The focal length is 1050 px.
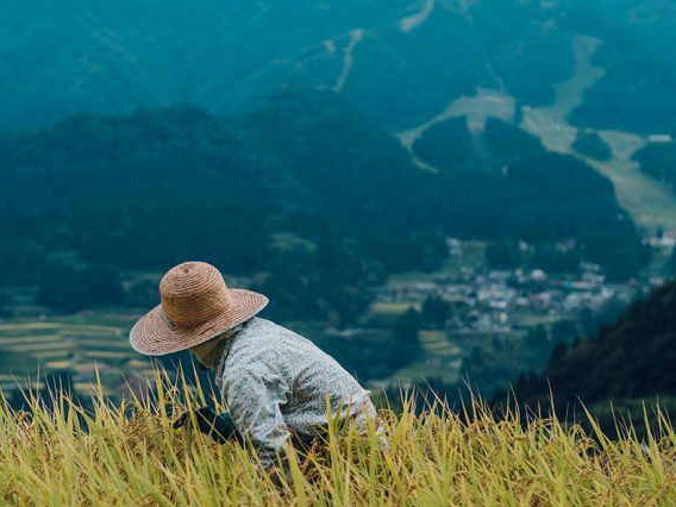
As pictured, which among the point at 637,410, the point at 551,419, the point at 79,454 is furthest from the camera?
the point at 637,410

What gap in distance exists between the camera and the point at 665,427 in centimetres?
530

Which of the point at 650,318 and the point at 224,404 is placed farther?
the point at 650,318

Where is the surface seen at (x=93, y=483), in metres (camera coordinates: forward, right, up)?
(3.98, -0.94, -0.88)

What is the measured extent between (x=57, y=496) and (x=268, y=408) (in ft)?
3.12

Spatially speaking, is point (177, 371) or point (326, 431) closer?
point (326, 431)

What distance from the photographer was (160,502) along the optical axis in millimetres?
3892

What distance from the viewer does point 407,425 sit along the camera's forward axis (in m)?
4.64

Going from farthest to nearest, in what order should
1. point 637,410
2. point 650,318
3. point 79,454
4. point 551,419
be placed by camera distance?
1. point 650,318
2. point 637,410
3. point 551,419
4. point 79,454

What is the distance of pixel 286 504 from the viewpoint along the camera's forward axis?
3909mm

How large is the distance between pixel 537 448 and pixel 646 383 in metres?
49.7

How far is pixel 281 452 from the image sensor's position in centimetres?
426

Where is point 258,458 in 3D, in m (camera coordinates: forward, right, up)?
(4.25, -0.32, -0.83)

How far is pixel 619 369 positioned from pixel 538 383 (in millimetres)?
5013

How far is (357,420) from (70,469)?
1.32m

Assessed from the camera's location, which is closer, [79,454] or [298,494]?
[298,494]

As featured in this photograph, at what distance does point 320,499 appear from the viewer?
3763 mm

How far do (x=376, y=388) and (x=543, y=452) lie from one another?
1439mm

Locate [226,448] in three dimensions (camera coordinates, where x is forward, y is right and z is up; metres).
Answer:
(4.39, -0.47, -0.82)

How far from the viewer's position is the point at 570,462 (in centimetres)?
459

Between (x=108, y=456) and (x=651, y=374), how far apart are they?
51.3 m

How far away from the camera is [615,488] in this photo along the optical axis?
4.24 m

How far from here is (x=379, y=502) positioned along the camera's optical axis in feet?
12.6
